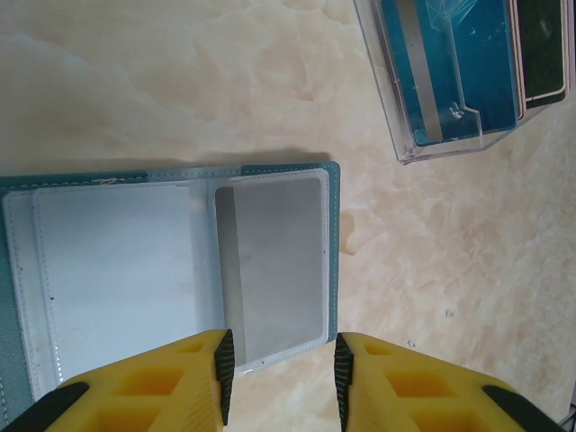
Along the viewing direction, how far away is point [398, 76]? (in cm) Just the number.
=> 21.2
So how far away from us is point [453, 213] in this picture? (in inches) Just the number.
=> 10.9
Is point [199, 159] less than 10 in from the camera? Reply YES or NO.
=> YES.
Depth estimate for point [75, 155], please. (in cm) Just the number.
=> 12.6
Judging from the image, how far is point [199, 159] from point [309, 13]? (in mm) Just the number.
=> 92
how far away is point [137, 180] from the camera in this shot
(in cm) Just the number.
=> 13.2
